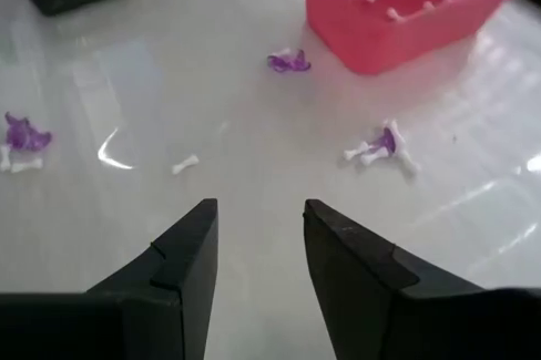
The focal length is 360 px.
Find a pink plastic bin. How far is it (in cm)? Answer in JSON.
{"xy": [374, 40], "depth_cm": 31.4}
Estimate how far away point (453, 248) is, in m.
0.261
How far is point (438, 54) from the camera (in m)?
0.368
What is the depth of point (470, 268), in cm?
25.3
